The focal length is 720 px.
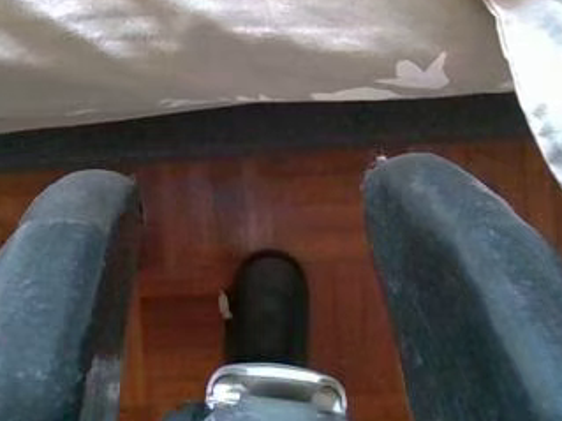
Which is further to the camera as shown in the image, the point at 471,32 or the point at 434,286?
the point at 471,32

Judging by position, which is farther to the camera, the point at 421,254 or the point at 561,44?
the point at 561,44

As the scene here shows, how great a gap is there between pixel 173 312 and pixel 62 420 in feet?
2.128

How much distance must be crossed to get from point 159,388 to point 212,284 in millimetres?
116

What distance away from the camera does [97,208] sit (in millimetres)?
79

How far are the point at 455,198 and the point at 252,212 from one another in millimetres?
602

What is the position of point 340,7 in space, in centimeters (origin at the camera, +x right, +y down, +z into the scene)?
(2.0, -6.9, 23.8)

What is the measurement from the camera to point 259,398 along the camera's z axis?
1.066 feet

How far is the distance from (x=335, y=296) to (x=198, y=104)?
43.0 centimetres

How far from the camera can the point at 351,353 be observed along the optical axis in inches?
27.88

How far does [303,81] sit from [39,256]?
8.28 inches

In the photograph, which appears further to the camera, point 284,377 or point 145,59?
point 284,377

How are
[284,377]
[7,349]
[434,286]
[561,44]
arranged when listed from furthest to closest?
1. [284,377]
2. [561,44]
3. [434,286]
4. [7,349]

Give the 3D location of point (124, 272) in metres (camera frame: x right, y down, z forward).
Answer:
(-0.018, 0.007, 0.082)

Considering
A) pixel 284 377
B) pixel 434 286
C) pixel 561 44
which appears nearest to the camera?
pixel 434 286

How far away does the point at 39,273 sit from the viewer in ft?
0.217

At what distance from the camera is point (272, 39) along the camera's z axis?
245 millimetres

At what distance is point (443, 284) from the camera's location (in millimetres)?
77

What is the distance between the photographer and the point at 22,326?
0.198 feet

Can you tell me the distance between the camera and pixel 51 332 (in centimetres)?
6.1

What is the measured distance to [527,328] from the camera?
63 mm

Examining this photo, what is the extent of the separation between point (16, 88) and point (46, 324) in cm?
22.2

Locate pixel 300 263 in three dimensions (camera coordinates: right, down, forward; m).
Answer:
(0.017, 0.049, 0.691)
